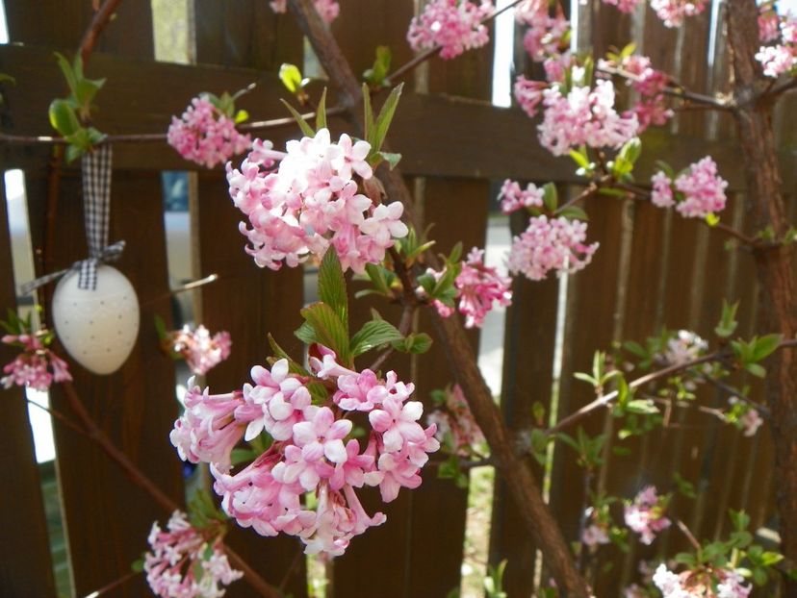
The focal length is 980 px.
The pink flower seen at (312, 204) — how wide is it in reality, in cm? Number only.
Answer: 6.0
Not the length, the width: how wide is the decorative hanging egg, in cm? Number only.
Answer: 4.1
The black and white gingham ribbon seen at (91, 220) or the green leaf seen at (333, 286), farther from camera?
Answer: black and white gingham ribbon
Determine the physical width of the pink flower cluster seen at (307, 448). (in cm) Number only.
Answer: 7.6
